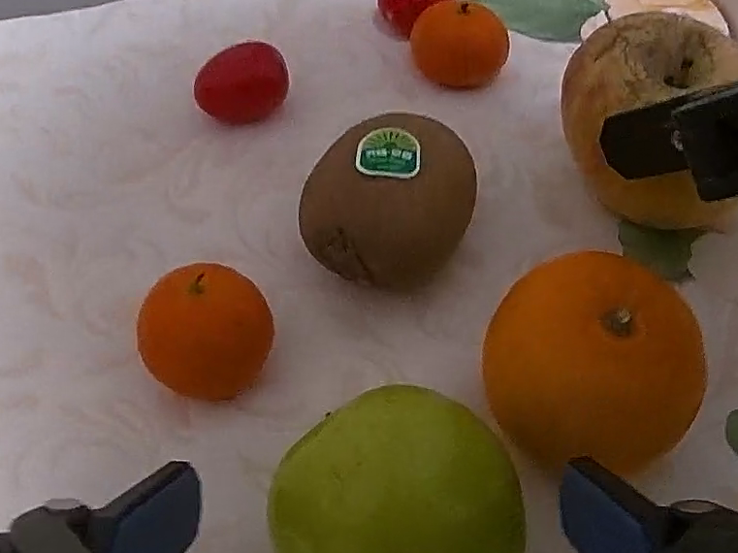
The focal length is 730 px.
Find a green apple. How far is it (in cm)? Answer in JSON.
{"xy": [394, 510], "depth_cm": 12.8}
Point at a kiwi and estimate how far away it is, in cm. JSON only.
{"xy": [389, 200], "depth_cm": 19.7}
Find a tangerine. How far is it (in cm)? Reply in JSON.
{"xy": [593, 348], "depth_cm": 16.1}
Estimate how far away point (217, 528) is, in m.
0.18
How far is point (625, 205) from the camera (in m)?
0.22
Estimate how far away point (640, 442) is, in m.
0.16
